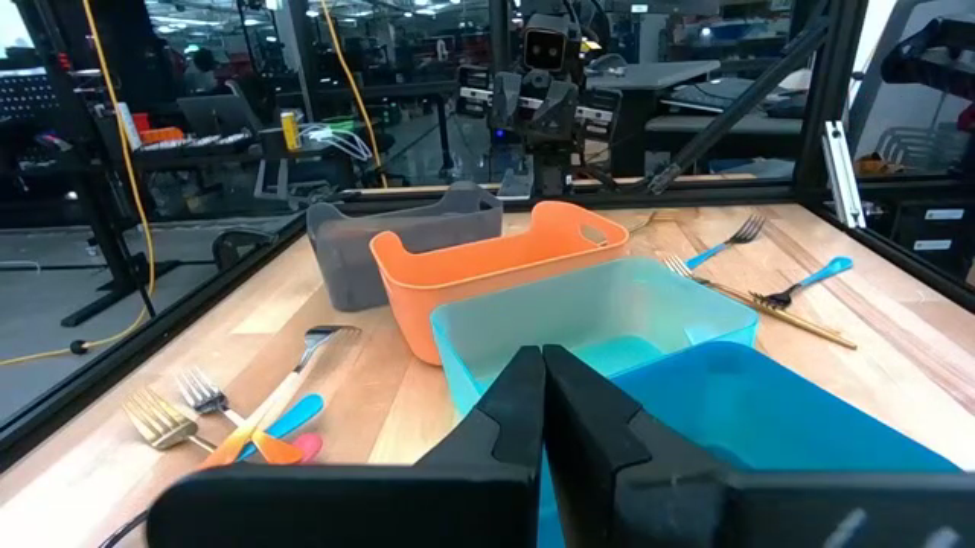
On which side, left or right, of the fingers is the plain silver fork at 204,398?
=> left
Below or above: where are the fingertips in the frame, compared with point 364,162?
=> below
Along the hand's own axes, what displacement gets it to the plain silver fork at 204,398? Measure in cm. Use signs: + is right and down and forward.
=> (-22.7, +15.4, +21.8)
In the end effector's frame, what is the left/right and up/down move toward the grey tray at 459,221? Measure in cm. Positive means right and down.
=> (-4.4, +5.8)
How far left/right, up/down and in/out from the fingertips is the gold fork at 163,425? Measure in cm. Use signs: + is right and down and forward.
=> (-24.0, +15.7, +18.8)
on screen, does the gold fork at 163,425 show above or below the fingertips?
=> below
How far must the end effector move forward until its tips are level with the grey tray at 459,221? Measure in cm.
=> 38.2
